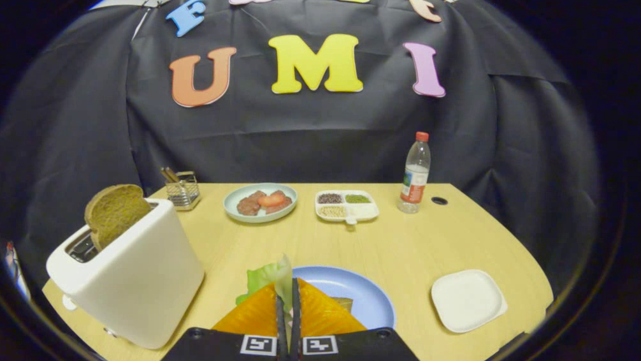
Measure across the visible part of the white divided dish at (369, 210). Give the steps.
True span ≈ 16.3 cm
Edges: (315, 207), (377, 207)
Span in the image = 377 - 315 = 62 px
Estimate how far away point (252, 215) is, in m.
0.496
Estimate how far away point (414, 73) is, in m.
0.587
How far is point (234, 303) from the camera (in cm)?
25.8
